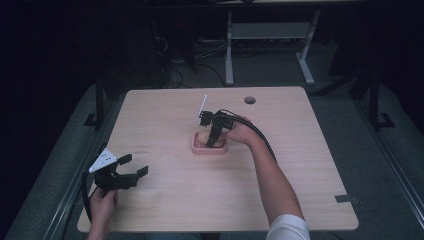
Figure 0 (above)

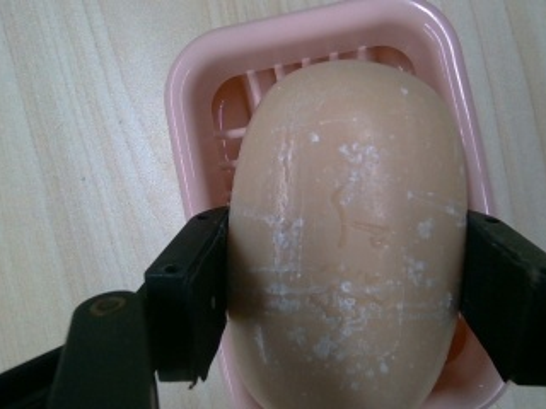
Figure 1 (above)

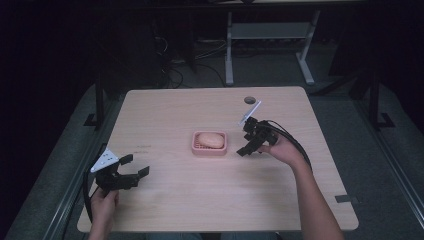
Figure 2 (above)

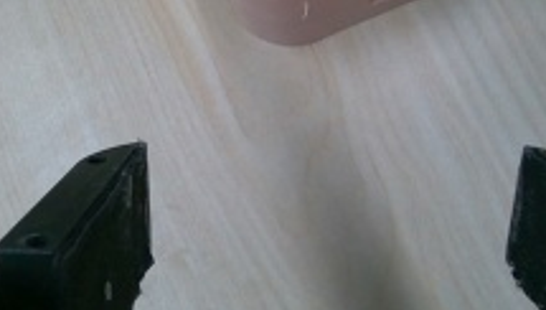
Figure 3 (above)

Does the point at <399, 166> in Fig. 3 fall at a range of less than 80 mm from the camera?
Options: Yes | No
No
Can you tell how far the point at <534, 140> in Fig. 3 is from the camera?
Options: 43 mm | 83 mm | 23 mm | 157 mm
157 mm
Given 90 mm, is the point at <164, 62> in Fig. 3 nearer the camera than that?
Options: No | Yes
No
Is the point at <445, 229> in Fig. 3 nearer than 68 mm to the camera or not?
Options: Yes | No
No
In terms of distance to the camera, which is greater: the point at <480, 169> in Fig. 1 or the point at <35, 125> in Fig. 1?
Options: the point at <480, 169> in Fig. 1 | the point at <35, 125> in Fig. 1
the point at <35, 125> in Fig. 1
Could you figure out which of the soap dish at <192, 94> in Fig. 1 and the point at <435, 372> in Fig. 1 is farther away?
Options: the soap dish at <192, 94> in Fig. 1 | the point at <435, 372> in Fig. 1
the soap dish at <192, 94> in Fig. 1
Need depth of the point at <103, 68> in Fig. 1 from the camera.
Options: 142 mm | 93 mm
142 mm
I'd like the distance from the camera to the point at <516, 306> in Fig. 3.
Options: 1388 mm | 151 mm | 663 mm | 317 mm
151 mm
